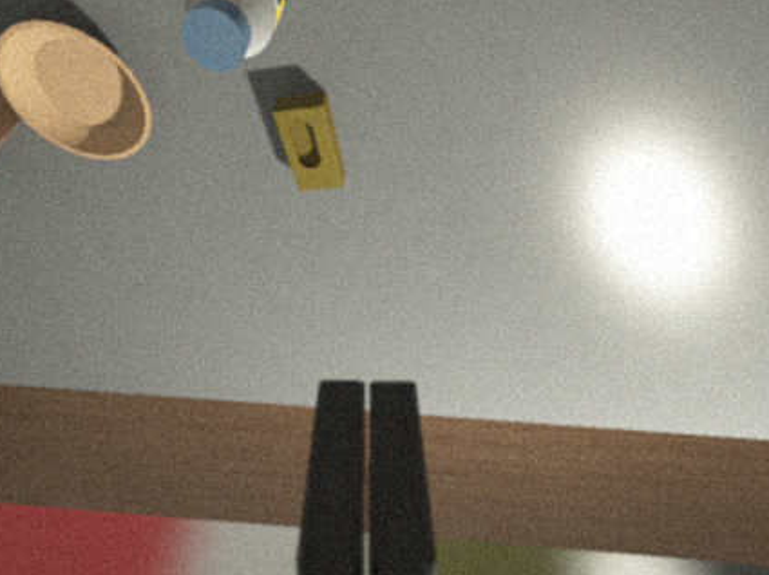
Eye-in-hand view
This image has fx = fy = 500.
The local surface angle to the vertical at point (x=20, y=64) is 48 deg.
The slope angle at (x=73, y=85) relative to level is 0 deg.
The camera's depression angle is 40 deg.
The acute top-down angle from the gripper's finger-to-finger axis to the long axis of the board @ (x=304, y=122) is 81 deg.
